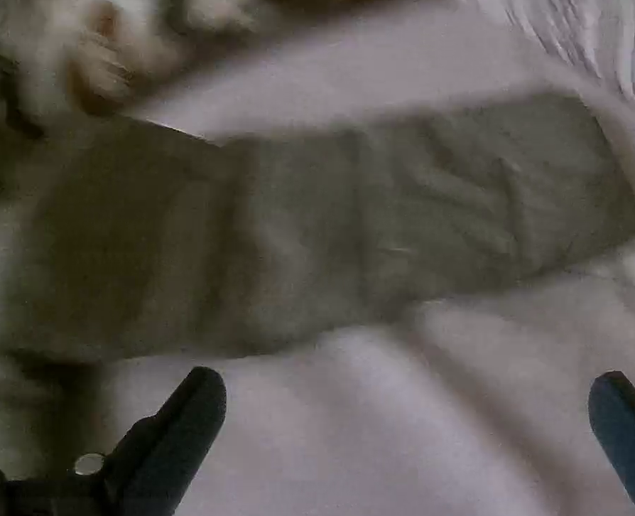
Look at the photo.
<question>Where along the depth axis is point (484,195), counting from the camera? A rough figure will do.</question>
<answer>about 23 centimeters</answer>
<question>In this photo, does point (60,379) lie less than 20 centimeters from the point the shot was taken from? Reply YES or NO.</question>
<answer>NO</answer>
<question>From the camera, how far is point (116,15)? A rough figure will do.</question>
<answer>about 39 centimeters</answer>
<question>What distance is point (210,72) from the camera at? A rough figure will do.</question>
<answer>about 48 centimeters</answer>
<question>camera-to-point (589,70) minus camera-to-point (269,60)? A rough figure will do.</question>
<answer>about -21 centimeters</answer>
